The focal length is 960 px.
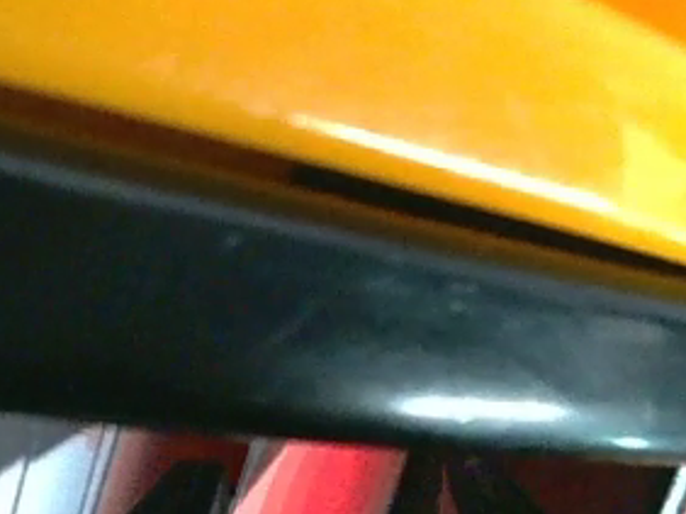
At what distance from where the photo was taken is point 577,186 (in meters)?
0.06

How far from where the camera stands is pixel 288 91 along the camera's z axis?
0.05m

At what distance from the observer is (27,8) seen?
40 millimetres

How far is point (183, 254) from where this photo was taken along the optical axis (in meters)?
0.05

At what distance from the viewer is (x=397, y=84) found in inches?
1.93

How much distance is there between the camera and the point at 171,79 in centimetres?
4.4

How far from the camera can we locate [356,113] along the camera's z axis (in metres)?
0.05

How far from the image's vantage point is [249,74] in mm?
45

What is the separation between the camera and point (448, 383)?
0.183 feet
